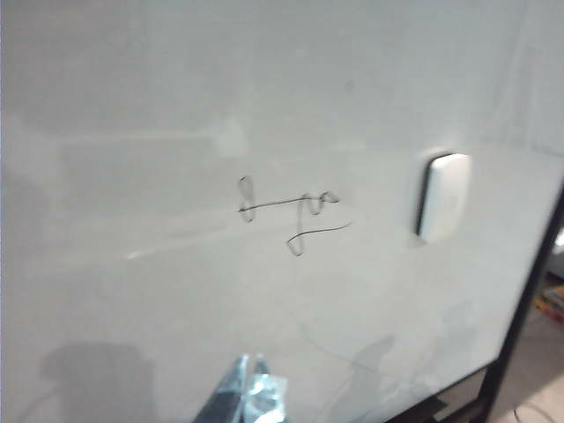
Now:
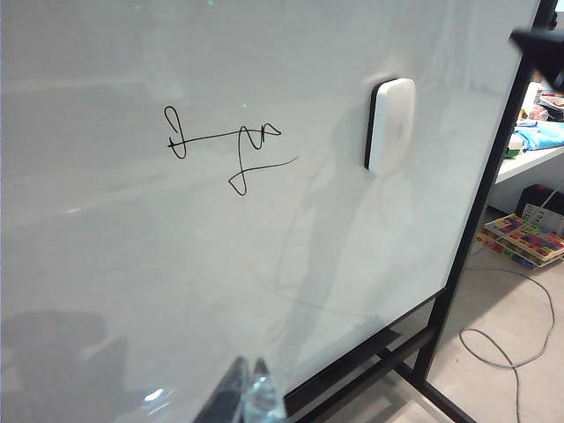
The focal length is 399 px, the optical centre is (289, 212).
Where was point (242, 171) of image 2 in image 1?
[300, 234]
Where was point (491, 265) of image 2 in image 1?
[551, 335]
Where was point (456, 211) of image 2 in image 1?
[511, 279]
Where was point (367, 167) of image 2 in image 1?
[419, 235]
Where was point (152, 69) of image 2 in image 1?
[232, 146]
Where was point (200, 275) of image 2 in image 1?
[253, 328]
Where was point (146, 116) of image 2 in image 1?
[223, 185]
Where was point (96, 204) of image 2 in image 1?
[172, 258]
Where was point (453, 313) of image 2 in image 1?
[507, 385]
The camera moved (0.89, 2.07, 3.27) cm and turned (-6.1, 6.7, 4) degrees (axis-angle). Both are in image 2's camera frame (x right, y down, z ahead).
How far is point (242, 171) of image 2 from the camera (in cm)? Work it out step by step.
Match in image 1: (300, 234)
Lens distortion: small
With the camera's turn undone = (300, 234) rotated by (6.1, -6.7, -4) degrees = (253, 192)
Shift in y = 192 − 171 = 21 px
Pixels from centre = 192 − 212 = -20 px
Depth = (focal length × move down − pixels from centre × move ahead) ÷ shift = (399 × 2.07 − (-20) × 3.27) ÷ 21 = (825.93 − (-65.4)) ÷ 21 = 891.33 ÷ 21 = 42.4 cm
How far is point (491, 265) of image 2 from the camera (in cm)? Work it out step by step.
Match in image 1: (551, 335)
Lens distortion: small
With the camera's turn undone = (551, 335) rotated by (6.1, -6.7, -4) degrees = (489, 268)
Shift in y = 268 − 265 = 3 px, too small to triangulate
Depth by eye ≈ 219.2 cm
